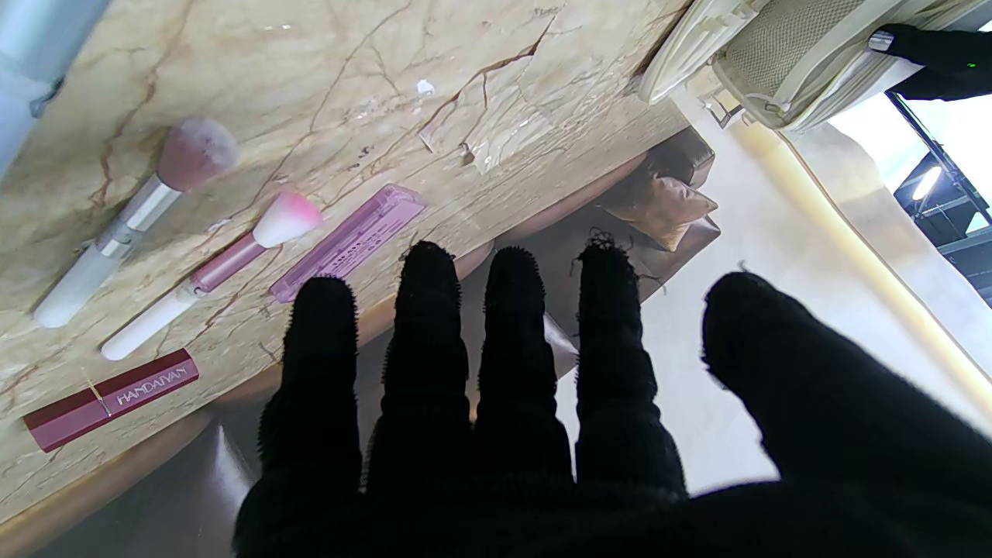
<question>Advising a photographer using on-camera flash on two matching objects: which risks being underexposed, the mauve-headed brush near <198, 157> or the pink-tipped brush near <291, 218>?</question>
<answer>the pink-tipped brush</answer>
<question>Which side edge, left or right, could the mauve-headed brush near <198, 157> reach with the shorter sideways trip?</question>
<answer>left</answer>
